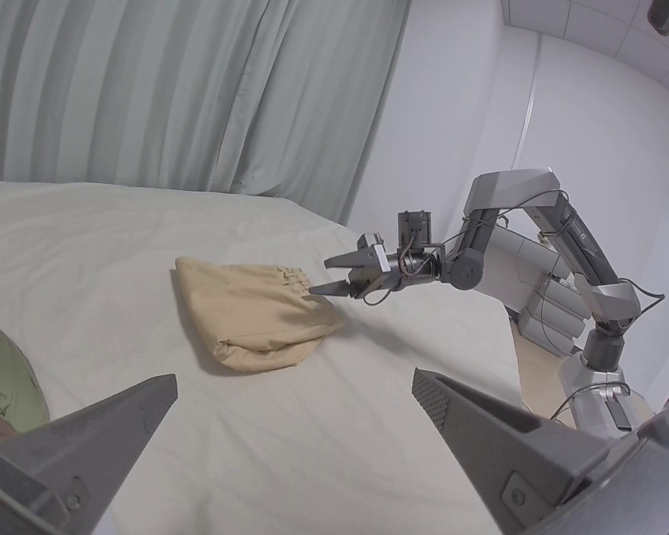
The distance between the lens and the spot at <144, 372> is 229 mm.
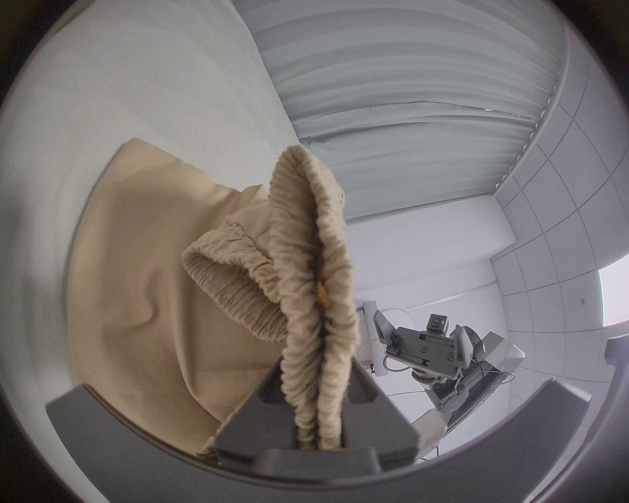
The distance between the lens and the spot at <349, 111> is 900 mm.
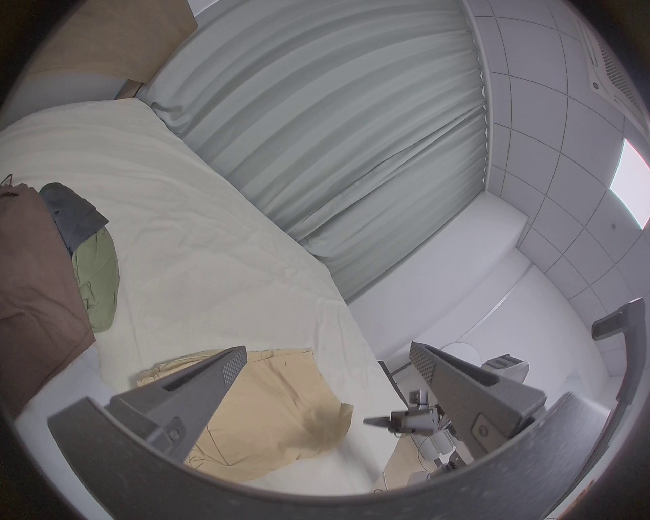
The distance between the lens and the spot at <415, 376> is 2034 mm.
